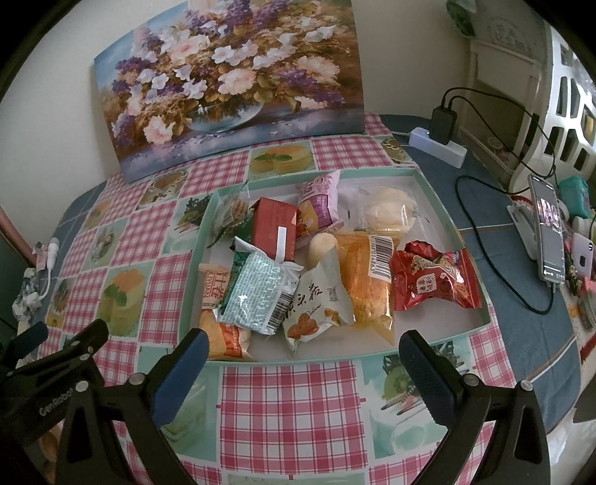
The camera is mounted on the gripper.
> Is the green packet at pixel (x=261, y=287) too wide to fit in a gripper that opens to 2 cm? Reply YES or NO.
YES
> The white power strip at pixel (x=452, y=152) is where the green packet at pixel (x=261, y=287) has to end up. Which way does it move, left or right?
right
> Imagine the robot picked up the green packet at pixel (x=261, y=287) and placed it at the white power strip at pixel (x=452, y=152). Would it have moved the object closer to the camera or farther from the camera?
farther
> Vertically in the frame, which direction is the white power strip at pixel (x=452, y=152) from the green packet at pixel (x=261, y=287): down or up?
up
